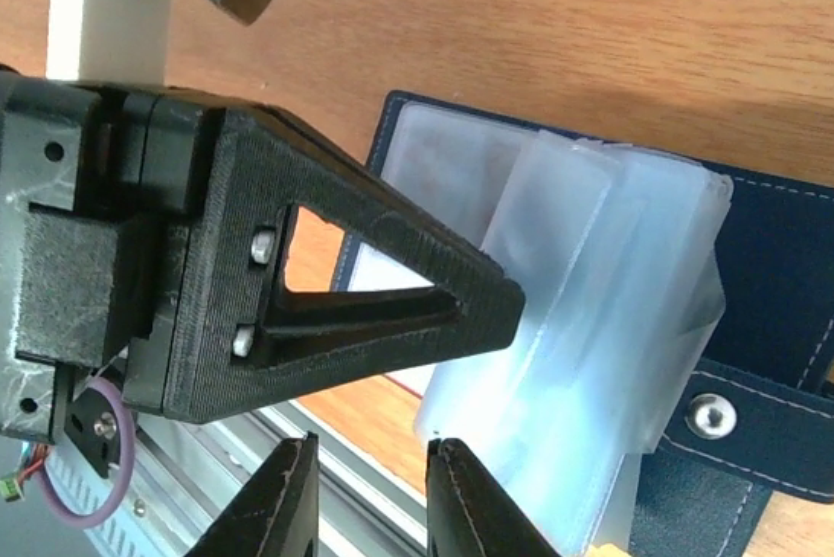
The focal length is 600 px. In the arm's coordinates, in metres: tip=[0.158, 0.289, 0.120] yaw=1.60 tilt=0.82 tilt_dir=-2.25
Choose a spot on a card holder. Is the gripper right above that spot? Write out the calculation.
Card holder: at (787, 246)
Spot straight below the gripper: (544, 403)
Error right in the picture ≈ 0.048 m
Error up in the picture ≈ 0.039 m
Picture right, in the arm's axes = (cos(yaw), sin(yaw)) = (cos(1.60), sin(1.60)) = (-0.029, 1.000)
Picture up, in the arm's axes = (-sin(yaw), cos(yaw)) = (-1.000, -0.029)
Move = error right * picture right + error up * picture up = 0.048 * (-0.029, 1.000) + 0.039 * (-1.000, -0.029) = (-0.040, 0.047) m
New position = tip + move = (0.158, 0.289) + (-0.040, 0.047) = (0.118, 0.336) m
Length of the move = sqrt((-0.040)^2 + 0.047^2) = 0.062 m
Lined up (within 0.02 m)? 0.062 >= 0.02, so no
